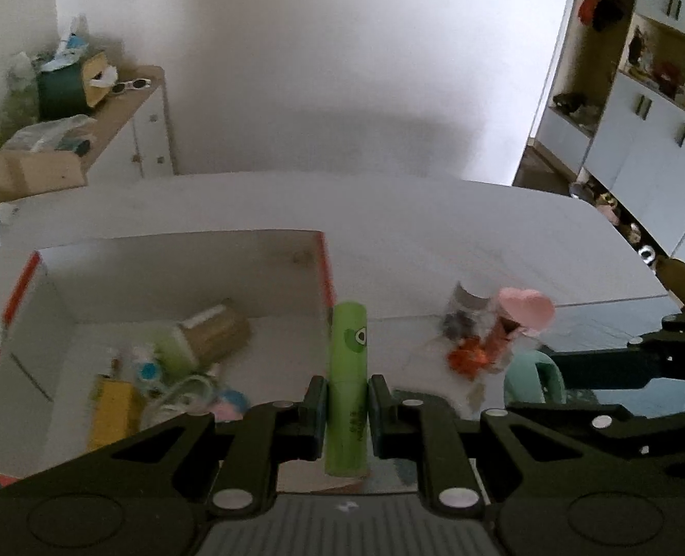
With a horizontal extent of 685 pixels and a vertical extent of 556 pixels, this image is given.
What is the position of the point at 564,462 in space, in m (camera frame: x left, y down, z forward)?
(-0.045, 0.037, 0.062)

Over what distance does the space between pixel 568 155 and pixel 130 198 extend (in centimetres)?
290.0

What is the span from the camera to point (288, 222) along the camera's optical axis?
0.506m

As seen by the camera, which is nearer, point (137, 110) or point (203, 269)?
point (203, 269)

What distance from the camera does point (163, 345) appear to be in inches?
11.89

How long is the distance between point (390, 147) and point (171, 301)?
1094mm

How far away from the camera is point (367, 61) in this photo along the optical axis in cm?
105.2

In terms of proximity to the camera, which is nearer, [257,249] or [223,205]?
[257,249]

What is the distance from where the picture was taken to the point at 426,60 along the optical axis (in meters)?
1.065

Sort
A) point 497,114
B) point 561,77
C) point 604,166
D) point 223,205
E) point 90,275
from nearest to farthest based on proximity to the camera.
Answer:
point 90,275 < point 223,205 < point 497,114 < point 604,166 < point 561,77

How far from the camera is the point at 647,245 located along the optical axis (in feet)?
5.989

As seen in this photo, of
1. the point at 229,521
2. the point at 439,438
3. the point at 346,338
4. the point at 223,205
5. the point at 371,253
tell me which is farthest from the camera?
the point at 223,205

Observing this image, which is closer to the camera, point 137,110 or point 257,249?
point 257,249

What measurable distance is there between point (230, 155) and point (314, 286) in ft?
3.264

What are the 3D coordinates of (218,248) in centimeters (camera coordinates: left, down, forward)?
(10.7, -2.6, 32.2)

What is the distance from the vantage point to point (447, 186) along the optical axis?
0.619m

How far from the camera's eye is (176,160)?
3.841 ft

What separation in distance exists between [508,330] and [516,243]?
0.741ft

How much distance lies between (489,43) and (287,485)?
1315 millimetres

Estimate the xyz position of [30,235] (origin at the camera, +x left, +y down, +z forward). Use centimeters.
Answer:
(48.2, -7.2, 44.9)

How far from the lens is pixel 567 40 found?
214.1 centimetres

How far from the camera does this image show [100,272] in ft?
1.021

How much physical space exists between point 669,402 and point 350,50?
115.3 centimetres
